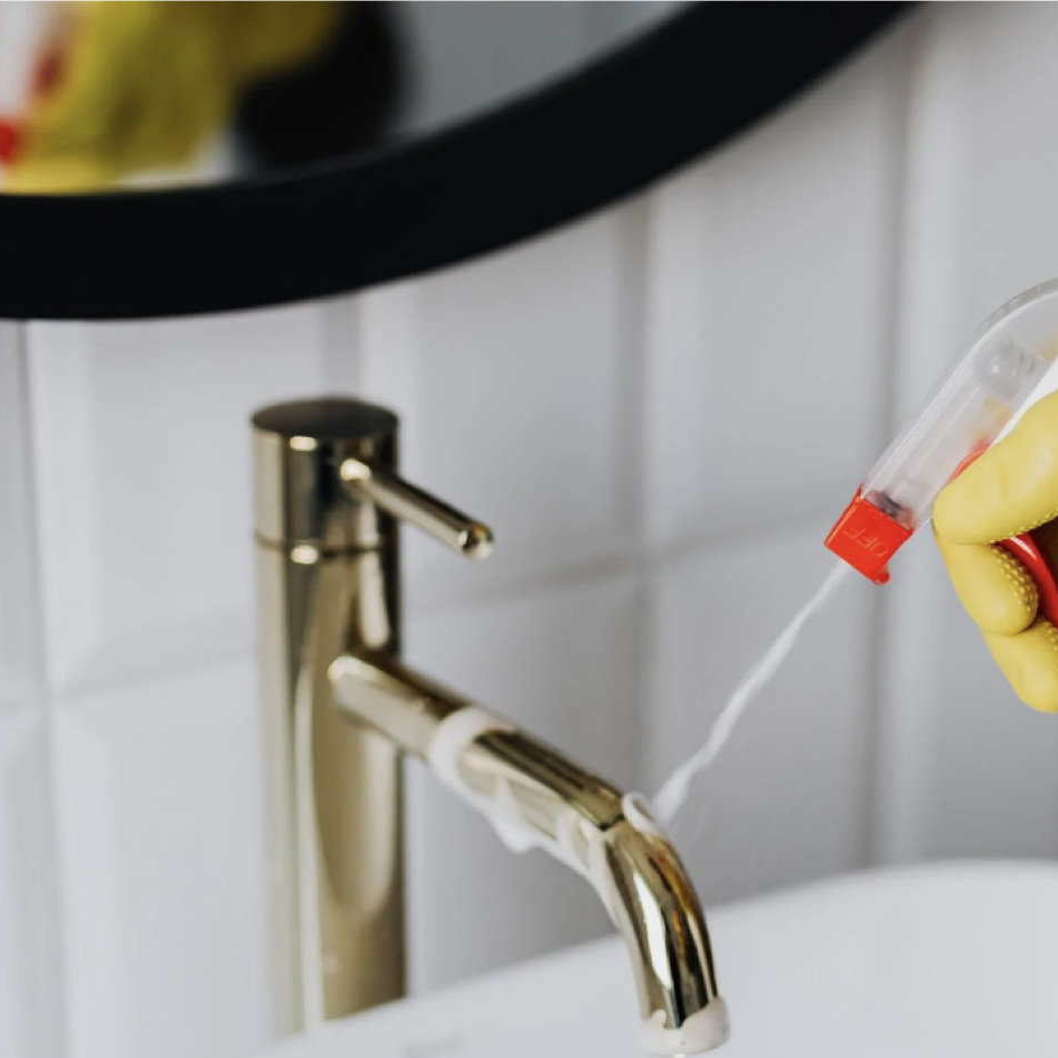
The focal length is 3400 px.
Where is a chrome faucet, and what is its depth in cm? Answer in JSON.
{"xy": [426, 719], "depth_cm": 108.2}
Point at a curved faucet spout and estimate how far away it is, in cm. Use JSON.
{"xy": [559, 830], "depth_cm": 103.6}
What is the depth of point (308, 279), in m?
1.141
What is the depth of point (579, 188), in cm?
119.5
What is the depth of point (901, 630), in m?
1.397
